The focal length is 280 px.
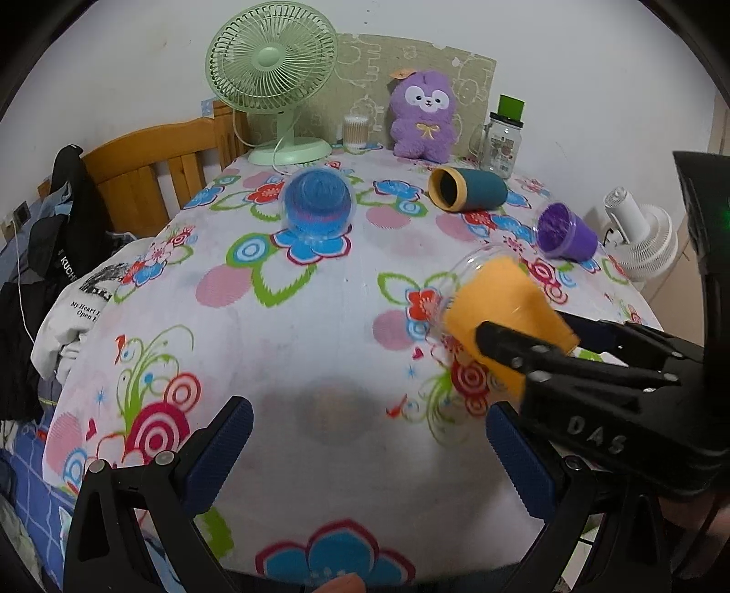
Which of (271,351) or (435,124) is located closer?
(271,351)

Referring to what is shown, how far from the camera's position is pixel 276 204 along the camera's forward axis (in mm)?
331

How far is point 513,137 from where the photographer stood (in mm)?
417

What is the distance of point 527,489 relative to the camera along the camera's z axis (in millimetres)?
66

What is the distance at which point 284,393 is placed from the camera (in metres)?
0.17

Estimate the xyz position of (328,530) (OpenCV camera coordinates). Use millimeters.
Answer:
(-20, 109, 112)

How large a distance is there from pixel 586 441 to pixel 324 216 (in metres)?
0.30

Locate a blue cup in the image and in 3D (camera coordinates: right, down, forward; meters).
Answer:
(317, 200), at (-0.054, -0.127, 0.283)

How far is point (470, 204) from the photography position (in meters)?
0.33

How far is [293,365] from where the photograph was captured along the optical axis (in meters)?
0.18

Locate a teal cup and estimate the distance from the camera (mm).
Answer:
[467,189], 308 mm

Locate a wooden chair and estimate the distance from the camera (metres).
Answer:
(151, 173), 0.520 metres

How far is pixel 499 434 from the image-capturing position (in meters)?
0.09

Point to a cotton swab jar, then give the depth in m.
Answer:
[357, 131], 0.508 m

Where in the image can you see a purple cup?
[566, 232]

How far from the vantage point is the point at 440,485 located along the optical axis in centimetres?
13.2

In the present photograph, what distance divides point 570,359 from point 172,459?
0.14 m

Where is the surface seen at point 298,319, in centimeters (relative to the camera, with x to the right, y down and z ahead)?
(-5.2, 0.1, 20.6)

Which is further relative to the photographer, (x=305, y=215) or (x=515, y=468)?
(x=305, y=215)

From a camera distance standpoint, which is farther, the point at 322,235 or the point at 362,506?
the point at 322,235

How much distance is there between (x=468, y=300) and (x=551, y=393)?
0.09 m

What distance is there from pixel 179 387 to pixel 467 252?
292 millimetres

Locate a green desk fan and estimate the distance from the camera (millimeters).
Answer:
[273, 85], 309 millimeters
